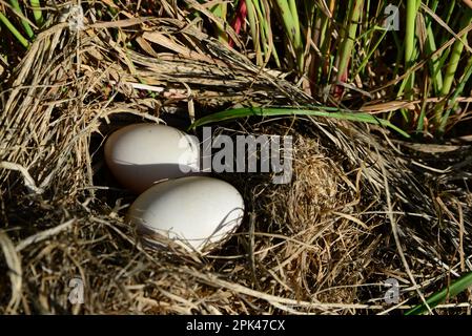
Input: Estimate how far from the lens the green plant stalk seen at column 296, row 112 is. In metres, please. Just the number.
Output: 0.521
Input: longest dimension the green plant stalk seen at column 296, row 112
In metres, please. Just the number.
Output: 0.112
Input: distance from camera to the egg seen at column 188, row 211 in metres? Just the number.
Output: 0.486
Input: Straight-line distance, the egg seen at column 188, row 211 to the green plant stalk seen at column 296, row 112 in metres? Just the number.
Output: 0.082
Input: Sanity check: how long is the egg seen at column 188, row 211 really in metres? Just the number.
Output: 0.057
